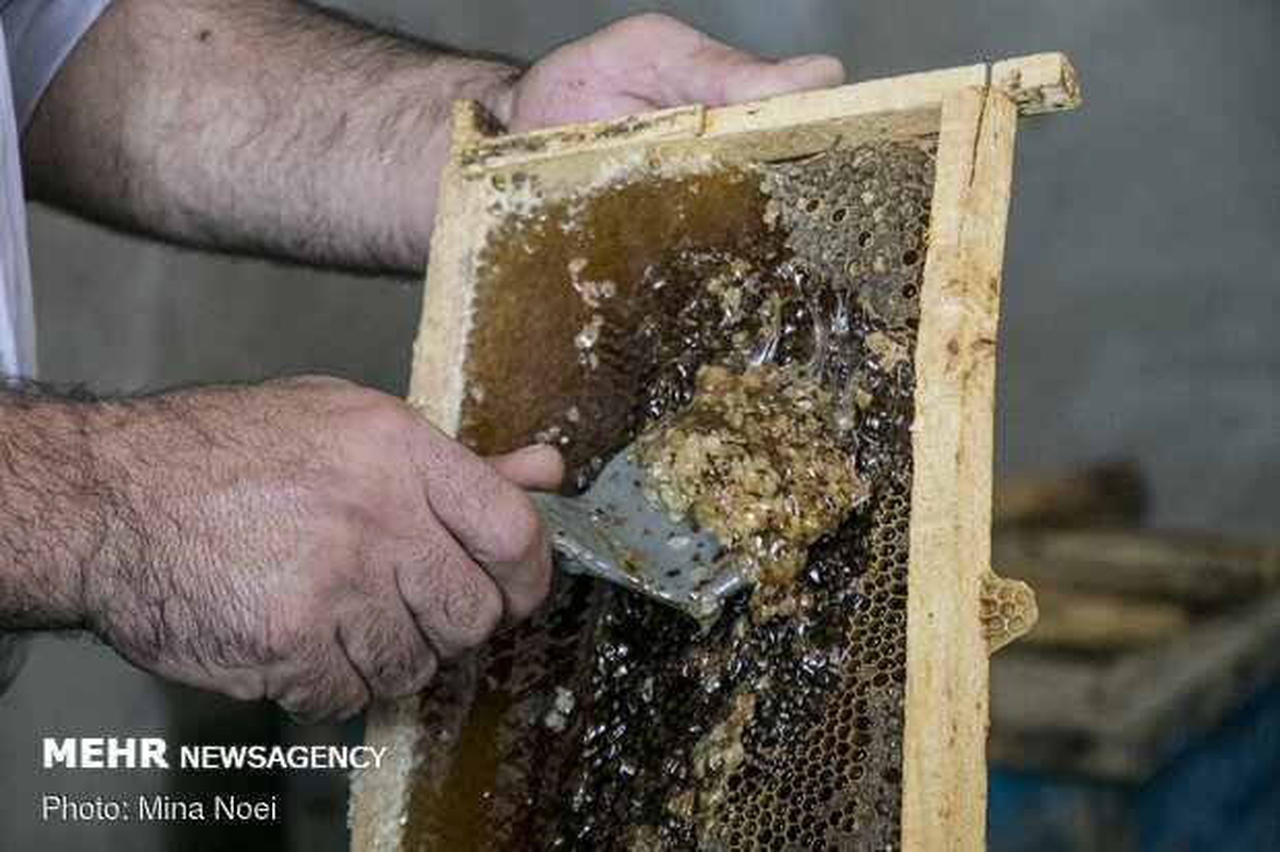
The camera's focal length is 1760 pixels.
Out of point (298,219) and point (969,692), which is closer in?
point (969,692)
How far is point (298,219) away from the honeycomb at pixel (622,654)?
about 29.3 cm
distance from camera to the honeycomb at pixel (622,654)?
about 56.4 cm
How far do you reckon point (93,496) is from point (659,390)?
about 18.5 cm
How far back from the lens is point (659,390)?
about 58.8 cm
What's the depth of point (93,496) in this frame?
about 51.2 cm
